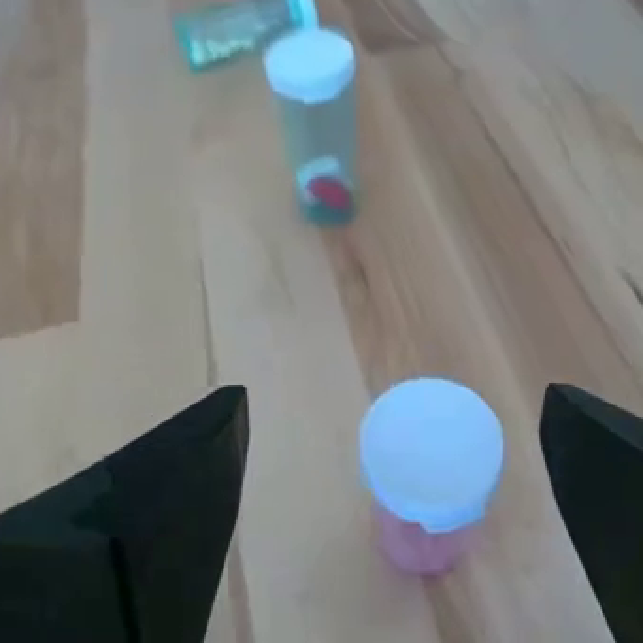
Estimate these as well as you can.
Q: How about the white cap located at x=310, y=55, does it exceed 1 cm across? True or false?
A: True.
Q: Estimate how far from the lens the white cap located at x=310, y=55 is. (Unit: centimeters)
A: 18.2 cm.
